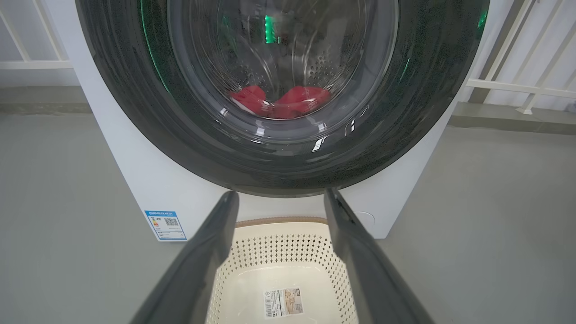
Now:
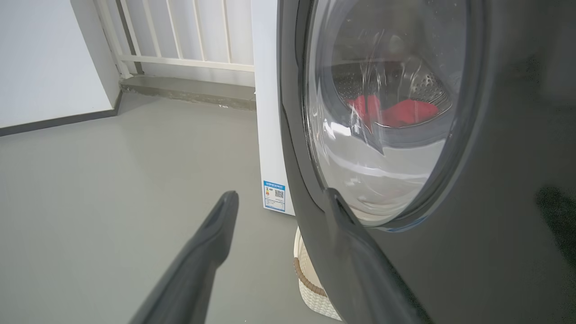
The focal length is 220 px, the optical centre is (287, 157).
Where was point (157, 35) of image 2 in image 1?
out of view
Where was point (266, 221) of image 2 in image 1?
[165, 256]
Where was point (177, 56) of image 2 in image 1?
[21, 57]
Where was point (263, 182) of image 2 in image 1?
[146, 213]
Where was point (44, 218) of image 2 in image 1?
out of view
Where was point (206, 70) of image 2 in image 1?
[68, 72]
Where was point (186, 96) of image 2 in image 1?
[46, 109]
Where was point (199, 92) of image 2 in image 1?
[62, 101]
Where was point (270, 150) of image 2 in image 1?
[137, 172]
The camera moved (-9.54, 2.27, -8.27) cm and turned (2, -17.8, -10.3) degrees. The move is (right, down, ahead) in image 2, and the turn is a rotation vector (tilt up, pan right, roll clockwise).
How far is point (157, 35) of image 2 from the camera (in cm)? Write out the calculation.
In image 1: out of view, so can't triangulate
Estimated depth: about 118.0 cm
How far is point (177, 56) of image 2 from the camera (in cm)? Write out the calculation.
In image 1: (21, 57)
Lens distortion: too large to triangulate
Estimated depth: about 123.1 cm
